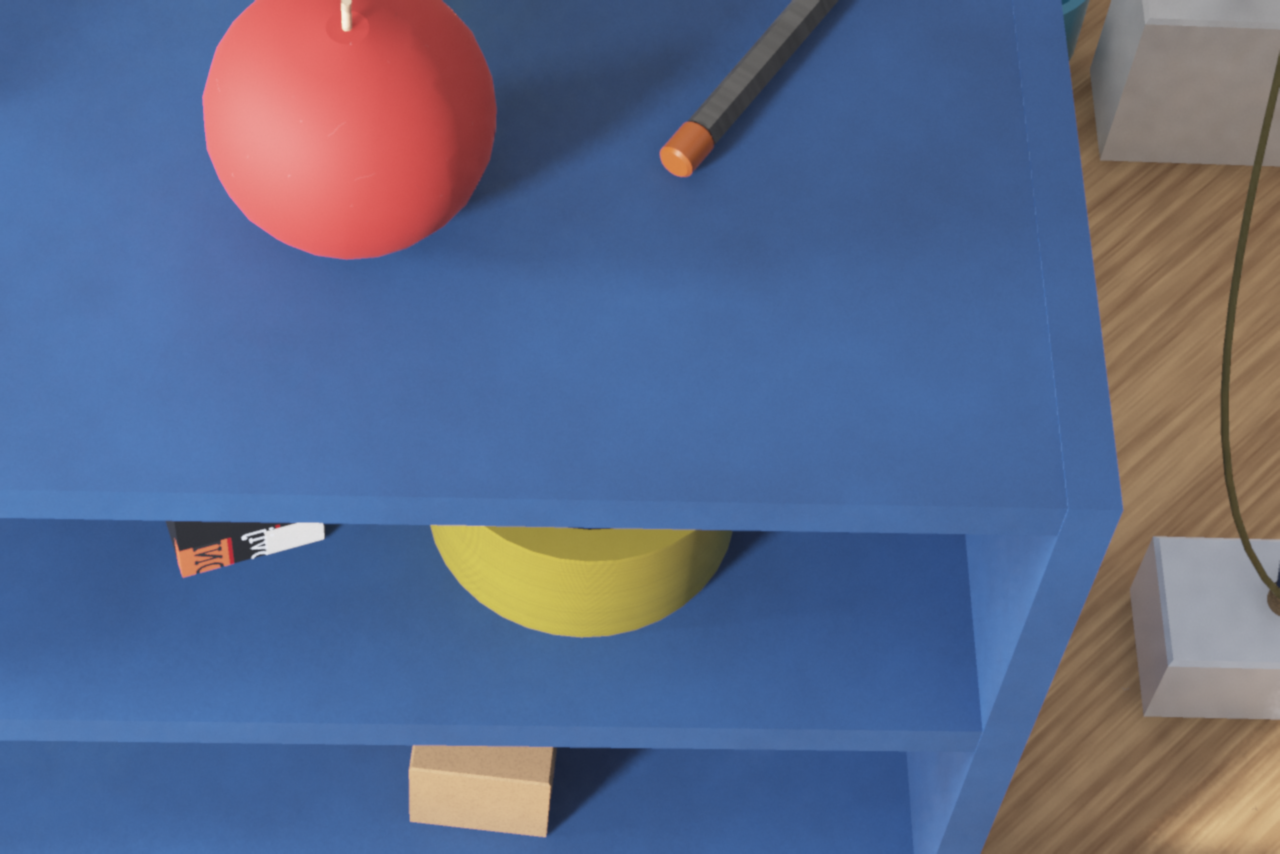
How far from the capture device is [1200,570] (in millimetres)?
1172

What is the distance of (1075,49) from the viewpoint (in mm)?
1379

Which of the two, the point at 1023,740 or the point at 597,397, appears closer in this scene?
the point at 597,397

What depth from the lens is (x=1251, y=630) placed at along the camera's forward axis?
3.801 feet

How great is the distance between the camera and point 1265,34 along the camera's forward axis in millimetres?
1263

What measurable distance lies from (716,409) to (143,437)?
0.151 metres

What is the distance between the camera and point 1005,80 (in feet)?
2.696

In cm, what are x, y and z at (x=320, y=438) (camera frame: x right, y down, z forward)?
(-8.4, 0.3, 74.4)

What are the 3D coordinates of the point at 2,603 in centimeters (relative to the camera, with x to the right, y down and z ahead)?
(-19.4, 5.4, 86.5)

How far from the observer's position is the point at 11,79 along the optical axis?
0.799 meters

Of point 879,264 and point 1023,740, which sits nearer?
point 879,264

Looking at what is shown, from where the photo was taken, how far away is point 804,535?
89.5 centimetres

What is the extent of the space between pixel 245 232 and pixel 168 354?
44 mm

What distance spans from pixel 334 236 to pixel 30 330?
3.47 inches

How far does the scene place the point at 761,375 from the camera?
76.3cm

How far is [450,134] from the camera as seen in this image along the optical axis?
0.731m

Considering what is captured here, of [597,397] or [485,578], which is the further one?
[485,578]

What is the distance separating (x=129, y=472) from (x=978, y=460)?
223mm

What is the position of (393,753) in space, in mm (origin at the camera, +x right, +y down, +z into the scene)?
(-86, 114, 995)

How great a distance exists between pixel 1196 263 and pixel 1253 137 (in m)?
0.067

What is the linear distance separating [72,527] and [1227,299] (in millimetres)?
624
